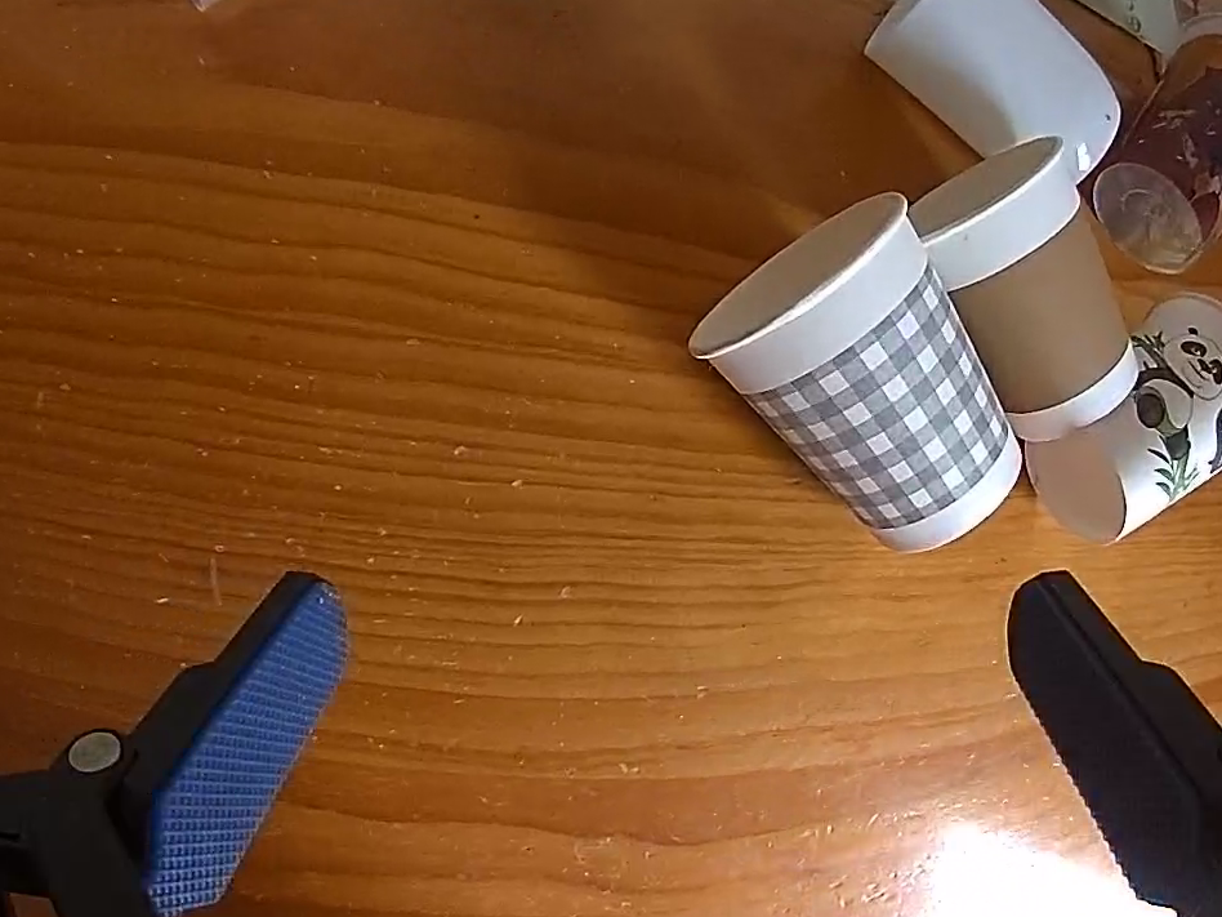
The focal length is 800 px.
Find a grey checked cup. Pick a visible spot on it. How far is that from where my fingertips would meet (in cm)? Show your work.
Where the fingertips would meet: pixel (669, 558), depth ≈ 13.1 cm
Grey checked cup: pixel (863, 394), depth ≈ 18.8 cm
Ahead = object depth - fingertip depth = 18.8 - 13.1 = 5.7 cm
Right of the fingertips ≈ 4.7 cm
Down from the fingertips ≈ -2.4 cm
Total distance = sqrt(ahead^2 + right^2 + down^2) = sqrt(5.7^2 + 4.7^2 + (-2.4)^2) = 7.8 cm
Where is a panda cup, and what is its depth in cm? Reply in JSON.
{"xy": [1172, 413], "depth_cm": 22.3}
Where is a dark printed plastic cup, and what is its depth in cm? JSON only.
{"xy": [1204, 148], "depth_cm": 25.4}
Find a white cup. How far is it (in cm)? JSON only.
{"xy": [998, 58], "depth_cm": 23.8}
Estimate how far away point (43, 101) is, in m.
0.19
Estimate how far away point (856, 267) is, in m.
0.18
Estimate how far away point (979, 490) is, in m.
0.20
